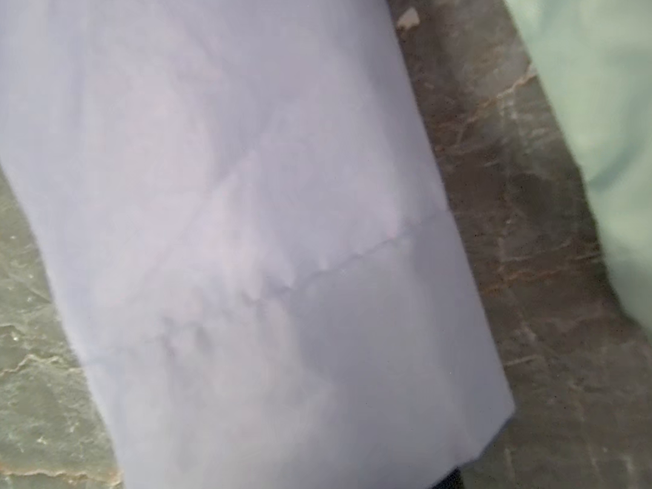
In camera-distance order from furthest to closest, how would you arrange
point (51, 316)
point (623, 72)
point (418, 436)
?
point (51, 316) > point (418, 436) > point (623, 72)

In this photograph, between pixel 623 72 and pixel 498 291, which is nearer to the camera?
pixel 623 72

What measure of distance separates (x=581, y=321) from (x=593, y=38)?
59 mm

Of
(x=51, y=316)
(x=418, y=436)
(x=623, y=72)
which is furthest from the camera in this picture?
(x=51, y=316)

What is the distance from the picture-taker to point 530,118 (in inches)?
2.98

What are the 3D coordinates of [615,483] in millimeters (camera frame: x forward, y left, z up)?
(87, -68, -52)

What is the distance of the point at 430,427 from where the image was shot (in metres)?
0.075

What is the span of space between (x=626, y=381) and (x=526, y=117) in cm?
5.9

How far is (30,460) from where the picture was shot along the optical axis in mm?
156

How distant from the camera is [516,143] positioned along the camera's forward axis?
0.256 feet

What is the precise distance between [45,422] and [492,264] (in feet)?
0.472

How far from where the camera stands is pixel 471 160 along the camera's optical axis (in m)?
0.082

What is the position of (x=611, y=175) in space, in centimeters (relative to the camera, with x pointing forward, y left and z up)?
(5.1, -4.1, 0.9)

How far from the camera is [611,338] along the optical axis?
0.080 m

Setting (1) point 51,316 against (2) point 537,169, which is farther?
(1) point 51,316

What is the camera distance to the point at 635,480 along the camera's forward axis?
3.37 inches

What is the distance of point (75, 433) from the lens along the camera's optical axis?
14.5 cm

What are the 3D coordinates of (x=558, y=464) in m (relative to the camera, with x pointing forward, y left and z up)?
(0.091, -0.055, -0.049)

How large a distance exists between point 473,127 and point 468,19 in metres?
0.020

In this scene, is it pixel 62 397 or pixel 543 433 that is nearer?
pixel 543 433

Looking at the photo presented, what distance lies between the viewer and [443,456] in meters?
0.076

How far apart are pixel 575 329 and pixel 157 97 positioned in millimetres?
91

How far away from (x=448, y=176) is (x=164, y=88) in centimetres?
5.5
